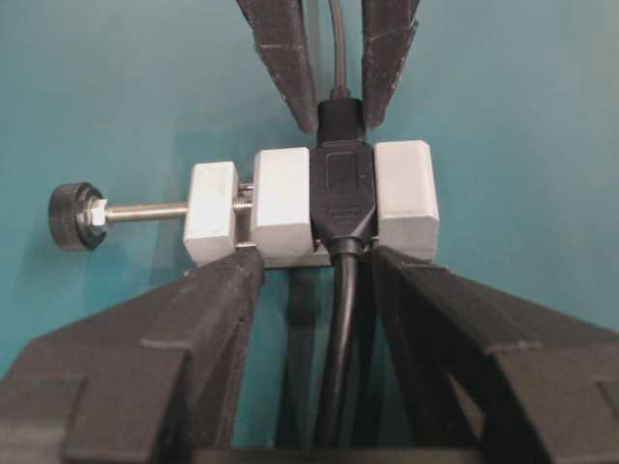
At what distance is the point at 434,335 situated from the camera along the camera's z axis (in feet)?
0.337

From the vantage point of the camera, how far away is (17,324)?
15.4cm

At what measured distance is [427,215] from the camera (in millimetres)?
152

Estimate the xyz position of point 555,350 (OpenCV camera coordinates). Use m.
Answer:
(0.032, 0.015, 0.077)

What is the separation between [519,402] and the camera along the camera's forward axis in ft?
0.226

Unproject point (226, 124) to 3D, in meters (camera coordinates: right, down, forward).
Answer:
(-0.022, -0.032, 0.186)

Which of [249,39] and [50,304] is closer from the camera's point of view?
[50,304]

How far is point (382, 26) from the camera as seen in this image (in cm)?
13.7

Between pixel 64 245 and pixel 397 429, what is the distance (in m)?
0.089

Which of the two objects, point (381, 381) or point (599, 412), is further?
point (381, 381)

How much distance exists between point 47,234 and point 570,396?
0.142m

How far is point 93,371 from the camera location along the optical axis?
7.3 centimetres

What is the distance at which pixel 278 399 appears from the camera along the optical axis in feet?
0.452

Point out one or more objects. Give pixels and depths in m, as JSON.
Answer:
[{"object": "female connector", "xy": [314, 202], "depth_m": 0.155}, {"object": "screw knob", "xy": [76, 217], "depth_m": 0.146}]

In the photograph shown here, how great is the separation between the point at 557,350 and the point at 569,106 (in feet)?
0.405

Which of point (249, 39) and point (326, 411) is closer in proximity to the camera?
point (326, 411)

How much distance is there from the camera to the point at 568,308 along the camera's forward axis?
145mm

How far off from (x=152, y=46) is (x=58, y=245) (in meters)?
0.090
